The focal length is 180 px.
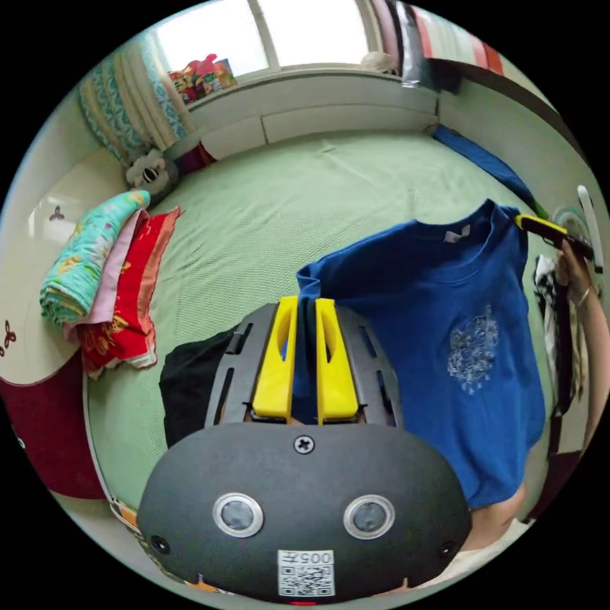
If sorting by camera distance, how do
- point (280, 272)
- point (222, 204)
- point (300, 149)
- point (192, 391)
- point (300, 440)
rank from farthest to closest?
point (300, 149)
point (222, 204)
point (280, 272)
point (192, 391)
point (300, 440)

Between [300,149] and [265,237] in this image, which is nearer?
[265,237]

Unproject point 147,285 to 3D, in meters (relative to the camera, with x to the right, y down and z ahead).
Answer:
(-0.538, -0.080, 0.452)

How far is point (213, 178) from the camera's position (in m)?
0.767

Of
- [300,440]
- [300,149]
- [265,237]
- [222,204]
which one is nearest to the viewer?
[300,440]

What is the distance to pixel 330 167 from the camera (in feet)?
2.011

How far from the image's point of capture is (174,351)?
11.56 inches

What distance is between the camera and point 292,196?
1.758ft

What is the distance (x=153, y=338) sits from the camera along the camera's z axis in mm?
385

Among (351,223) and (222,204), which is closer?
(351,223)

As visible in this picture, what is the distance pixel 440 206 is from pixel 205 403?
2.674ft

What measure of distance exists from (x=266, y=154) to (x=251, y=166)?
0.161 meters

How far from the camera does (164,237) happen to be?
1.802 feet

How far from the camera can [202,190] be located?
0.713 metres

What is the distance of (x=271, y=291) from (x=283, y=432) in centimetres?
35.1

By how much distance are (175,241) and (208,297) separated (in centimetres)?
38.9

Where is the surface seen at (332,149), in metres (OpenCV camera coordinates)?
(0.130, -0.844, 0.715)

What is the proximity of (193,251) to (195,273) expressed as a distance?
0.350 feet

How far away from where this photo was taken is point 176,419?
232 millimetres

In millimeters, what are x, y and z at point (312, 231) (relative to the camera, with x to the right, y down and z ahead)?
(13, -204, 443)

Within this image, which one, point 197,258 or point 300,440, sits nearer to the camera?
point 300,440

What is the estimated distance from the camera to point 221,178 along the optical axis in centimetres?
73.7

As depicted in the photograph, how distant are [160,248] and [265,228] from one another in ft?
1.486
